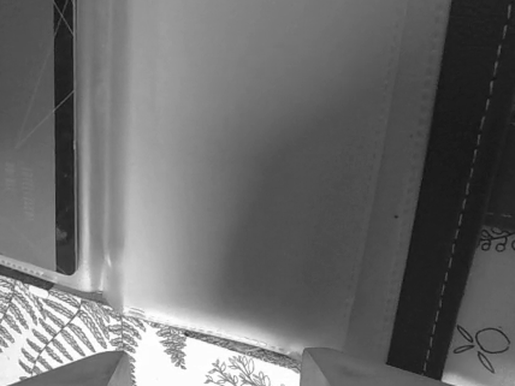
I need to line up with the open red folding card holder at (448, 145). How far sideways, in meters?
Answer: 0.042 meters to the right.
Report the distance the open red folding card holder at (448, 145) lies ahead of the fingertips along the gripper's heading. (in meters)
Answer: 0.011 meters.
